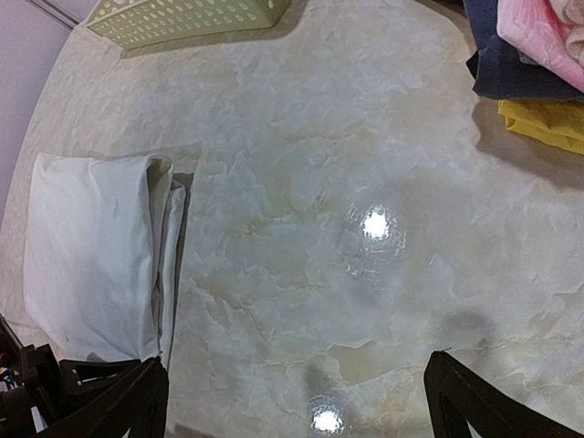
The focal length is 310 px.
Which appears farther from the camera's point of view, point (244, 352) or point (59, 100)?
point (59, 100)

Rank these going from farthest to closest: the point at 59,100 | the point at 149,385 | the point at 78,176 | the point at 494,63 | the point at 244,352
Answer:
the point at 59,100 → the point at 78,176 → the point at 244,352 → the point at 494,63 → the point at 149,385

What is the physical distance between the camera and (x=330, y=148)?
0.220 meters

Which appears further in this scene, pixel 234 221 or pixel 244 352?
pixel 234 221

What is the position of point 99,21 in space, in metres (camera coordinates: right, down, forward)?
(-0.242, -0.246, 0.283)

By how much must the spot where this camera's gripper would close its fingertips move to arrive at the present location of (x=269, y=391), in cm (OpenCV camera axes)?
(-1.8, 7.3, 10.8)

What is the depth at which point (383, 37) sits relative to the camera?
22.1cm

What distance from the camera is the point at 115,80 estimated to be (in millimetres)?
368

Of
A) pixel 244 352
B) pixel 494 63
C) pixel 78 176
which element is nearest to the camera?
pixel 494 63

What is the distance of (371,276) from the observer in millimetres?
192

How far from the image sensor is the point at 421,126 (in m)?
0.197

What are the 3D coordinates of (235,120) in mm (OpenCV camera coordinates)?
(-50, -84, 259)

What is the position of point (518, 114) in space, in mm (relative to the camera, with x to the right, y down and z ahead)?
(139, -64, 150)

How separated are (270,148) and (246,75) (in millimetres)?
86

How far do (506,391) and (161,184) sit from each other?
303 millimetres

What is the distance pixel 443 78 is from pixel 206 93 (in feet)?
0.704

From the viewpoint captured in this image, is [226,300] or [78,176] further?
[78,176]

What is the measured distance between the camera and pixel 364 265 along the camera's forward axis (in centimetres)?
19.5

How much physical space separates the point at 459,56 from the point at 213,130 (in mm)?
218

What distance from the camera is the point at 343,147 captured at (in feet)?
0.711

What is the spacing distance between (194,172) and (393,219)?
173 mm

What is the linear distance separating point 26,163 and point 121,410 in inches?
26.20

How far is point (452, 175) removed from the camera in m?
0.184

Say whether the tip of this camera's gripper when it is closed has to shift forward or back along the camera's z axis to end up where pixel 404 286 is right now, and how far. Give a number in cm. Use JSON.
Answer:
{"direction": "forward", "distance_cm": 9.0}

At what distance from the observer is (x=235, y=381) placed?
21.2cm

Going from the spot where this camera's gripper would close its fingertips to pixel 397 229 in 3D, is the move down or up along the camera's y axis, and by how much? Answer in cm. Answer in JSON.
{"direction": "up", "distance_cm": 4.5}

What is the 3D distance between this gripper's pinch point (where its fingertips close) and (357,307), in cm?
10.6
